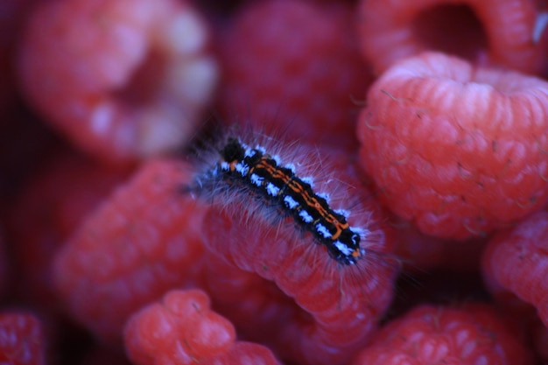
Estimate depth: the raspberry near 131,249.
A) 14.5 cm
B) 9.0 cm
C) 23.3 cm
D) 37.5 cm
B
